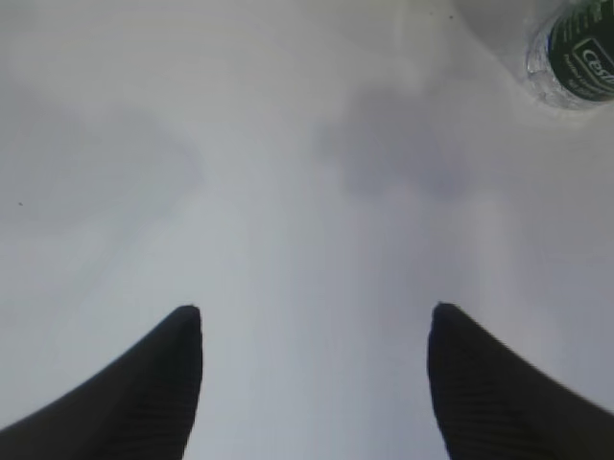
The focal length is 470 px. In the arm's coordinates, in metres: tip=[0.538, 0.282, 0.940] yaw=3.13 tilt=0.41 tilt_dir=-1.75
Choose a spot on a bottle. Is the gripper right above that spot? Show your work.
Bottle: at (576, 53)
Where the gripper would land: (291, 276)
Offset right in the image ~ 0.146 m
Offset up in the image ~ 0.122 m
Image right, in the arm's axes = (cos(yaw), sin(yaw)) = (cos(3.13), sin(3.13)) = (-1.000, 0.012)
Image up, in the arm's axes = (-sin(yaw), cos(yaw)) = (-0.012, -1.000)
Move = offset right * image right + offset up * image up = 0.146 * (-1.000, 0.012) + 0.122 * (-0.012, -1.000) = (-0.147, -0.120) m
New position = tip + move = (0.538, 0.282) + (-0.147, -0.120) = (0.391, 0.162) m
Distance to move = sqrt((-0.147)**2 + (-0.120)**2) = 0.190 m
Lined up (within 0.02 m)? 0.190 >= 0.02, so no
